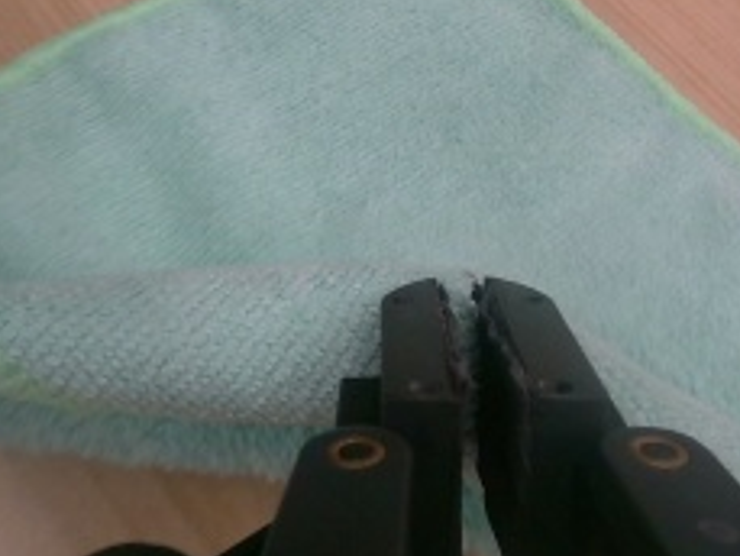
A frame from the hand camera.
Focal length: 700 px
How far is the cloth seen at 250,166 located from the surface at 85,85 (mm)?
51 mm
Tell me the distance from the viewpoint to the cloth seen at 250,166. [mm]
178 mm
How distant is the surface at 8,512 from the surface at 437,75 (mm)?
145 mm
distance from the surface at 454,263 to the surface at 185,473 (mm)?
76 mm
Work out how far the surface at 454,263 is from the camera's viewpoint. [mm]
168 mm
